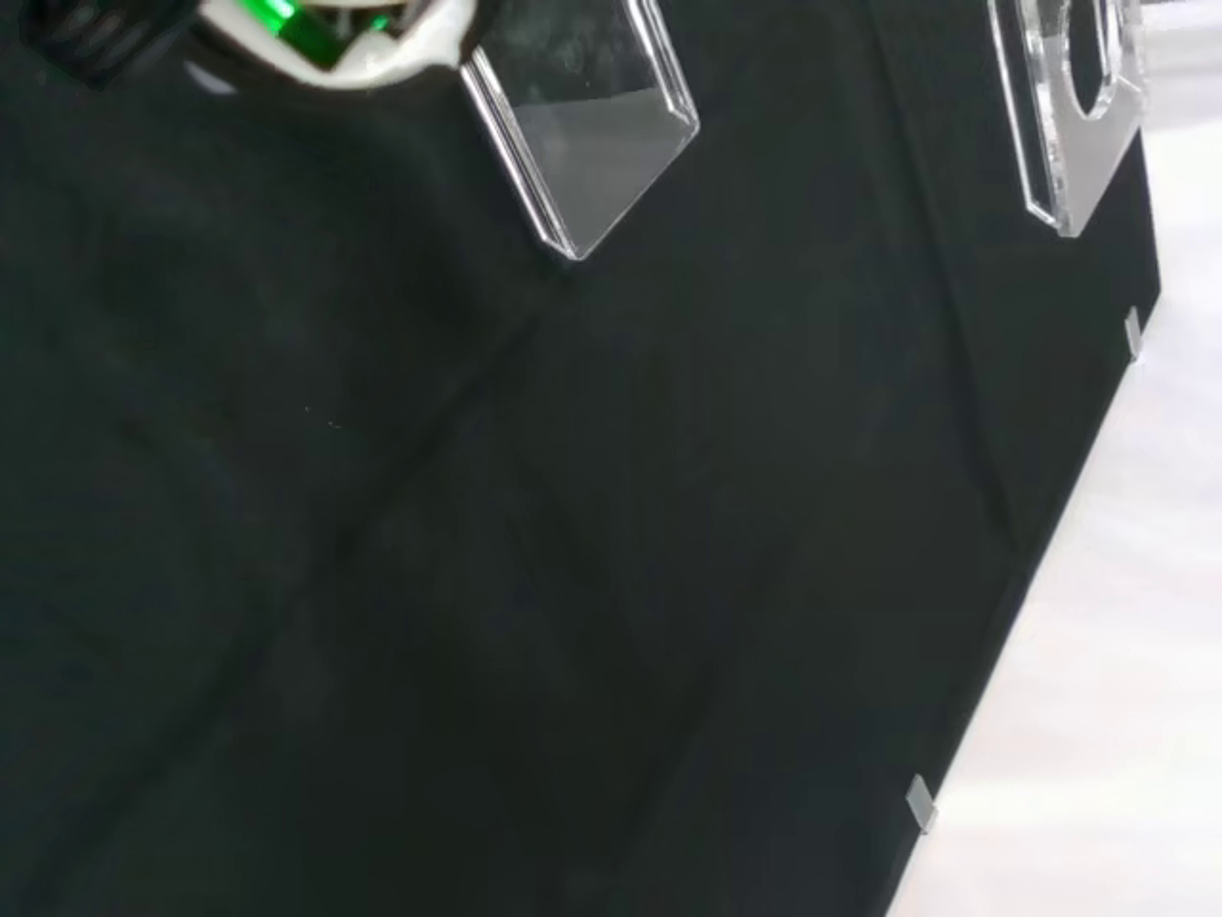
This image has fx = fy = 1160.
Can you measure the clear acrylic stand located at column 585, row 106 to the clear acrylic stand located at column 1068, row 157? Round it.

It comes to 18 centimeters.

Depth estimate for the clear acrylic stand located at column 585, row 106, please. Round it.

That's 43 centimeters.

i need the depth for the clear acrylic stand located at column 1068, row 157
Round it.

Around 32 centimeters.

